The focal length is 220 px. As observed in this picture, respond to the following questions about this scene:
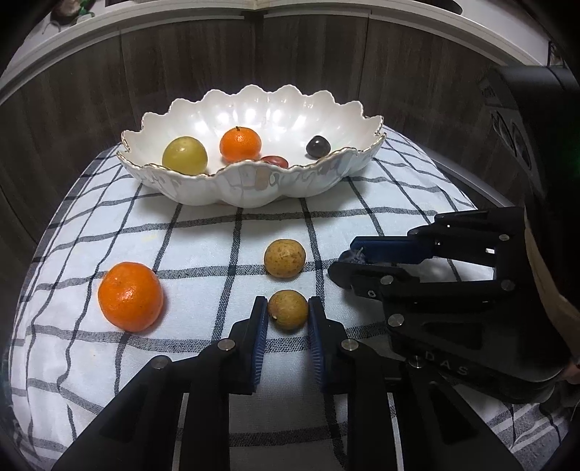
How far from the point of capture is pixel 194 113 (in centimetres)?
26.2

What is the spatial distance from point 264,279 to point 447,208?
21.2 cm

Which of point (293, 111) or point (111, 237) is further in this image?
point (293, 111)

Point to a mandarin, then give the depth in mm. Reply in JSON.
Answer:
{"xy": [240, 144], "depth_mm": 210}

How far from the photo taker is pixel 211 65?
45.9 cm

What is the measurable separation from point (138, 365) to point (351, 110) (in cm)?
33.5

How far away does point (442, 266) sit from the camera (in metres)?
0.154

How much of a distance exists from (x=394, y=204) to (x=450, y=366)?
0.177 meters

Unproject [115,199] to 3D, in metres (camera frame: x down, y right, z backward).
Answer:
(-0.055, -0.199, -0.197)

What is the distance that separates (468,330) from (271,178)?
0.127 m

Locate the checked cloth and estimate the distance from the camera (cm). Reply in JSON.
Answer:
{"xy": [203, 239], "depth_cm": 16.8}

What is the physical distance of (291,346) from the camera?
0.117 m

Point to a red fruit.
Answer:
(274, 161)

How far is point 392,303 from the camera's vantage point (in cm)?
9.2

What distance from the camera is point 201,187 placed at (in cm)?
13.2

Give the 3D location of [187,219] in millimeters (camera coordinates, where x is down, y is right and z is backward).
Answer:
(-24, -88, -183)

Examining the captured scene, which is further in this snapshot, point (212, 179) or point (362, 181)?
point (362, 181)

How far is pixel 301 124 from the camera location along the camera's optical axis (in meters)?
0.290

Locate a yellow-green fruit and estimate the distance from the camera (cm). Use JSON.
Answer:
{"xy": [185, 154], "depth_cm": 17.8}

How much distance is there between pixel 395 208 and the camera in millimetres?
199

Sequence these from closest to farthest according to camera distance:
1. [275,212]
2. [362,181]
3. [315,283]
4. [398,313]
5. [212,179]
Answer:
1. [398,313]
2. [212,179]
3. [315,283]
4. [275,212]
5. [362,181]
